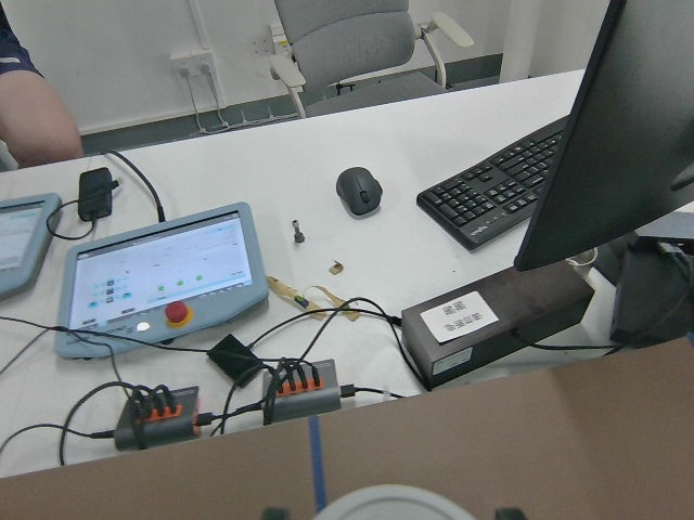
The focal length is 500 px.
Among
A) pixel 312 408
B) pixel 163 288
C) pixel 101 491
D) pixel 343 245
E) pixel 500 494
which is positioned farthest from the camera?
pixel 343 245

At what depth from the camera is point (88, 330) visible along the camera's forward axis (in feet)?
2.241

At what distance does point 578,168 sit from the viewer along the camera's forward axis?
0.444 meters

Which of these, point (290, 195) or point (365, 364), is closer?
point (365, 364)

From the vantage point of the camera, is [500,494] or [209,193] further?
[209,193]

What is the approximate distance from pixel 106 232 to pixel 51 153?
367 millimetres

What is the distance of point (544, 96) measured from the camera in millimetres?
1008

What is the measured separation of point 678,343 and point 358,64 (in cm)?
139.3

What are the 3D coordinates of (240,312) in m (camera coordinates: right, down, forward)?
(-0.150, 0.075, 0.696)

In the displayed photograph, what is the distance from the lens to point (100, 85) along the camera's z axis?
211.8cm

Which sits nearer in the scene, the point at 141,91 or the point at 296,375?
the point at 296,375

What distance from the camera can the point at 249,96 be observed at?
2.308m

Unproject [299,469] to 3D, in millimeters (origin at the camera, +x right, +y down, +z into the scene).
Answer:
(-46, 198, 470)

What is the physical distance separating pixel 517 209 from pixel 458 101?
1.141 ft

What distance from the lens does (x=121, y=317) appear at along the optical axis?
702mm

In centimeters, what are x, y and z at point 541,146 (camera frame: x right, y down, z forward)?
(33.8, -19.6, 87.8)

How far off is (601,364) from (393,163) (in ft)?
1.721

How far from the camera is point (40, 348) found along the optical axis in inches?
28.09

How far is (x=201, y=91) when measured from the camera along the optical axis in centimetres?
222.0

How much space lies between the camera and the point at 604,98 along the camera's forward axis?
0.387 metres

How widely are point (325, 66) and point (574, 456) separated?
143.3 centimetres

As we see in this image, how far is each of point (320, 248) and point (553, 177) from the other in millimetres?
419

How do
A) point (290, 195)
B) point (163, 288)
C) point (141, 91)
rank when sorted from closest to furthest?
1. point (163, 288)
2. point (290, 195)
3. point (141, 91)
